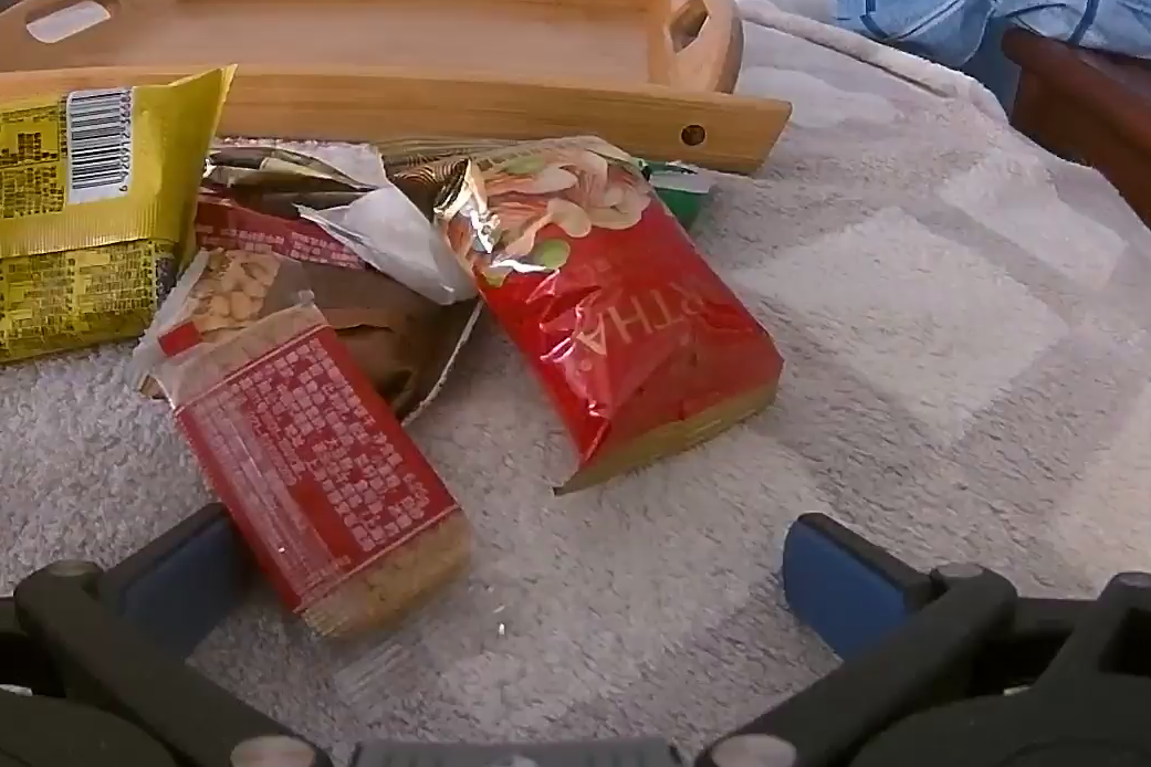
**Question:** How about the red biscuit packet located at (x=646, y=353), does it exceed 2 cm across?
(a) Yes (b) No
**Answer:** a

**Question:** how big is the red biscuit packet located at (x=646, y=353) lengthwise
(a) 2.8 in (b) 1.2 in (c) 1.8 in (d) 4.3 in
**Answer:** a

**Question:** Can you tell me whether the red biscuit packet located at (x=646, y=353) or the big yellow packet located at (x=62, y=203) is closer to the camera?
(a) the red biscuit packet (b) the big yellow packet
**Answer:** a

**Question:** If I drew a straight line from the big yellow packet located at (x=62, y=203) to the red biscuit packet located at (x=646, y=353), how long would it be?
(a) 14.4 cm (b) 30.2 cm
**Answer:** a

